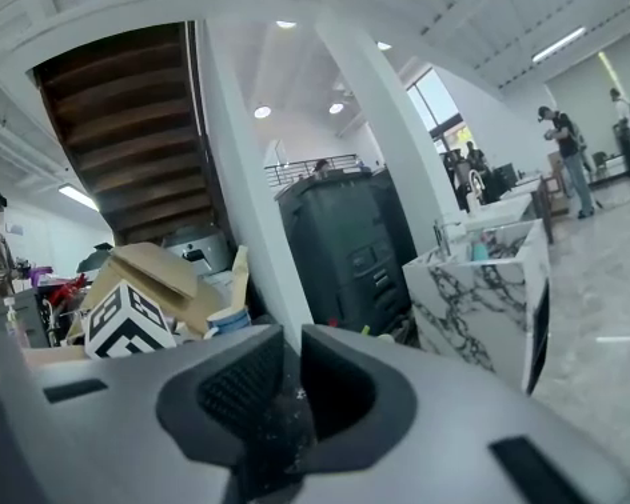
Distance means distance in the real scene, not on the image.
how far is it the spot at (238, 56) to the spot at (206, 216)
They're about 3923 millimeters apart.
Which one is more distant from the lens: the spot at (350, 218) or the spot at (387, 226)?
the spot at (387, 226)
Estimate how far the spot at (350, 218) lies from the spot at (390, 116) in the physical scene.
Estimated: 652 millimeters.
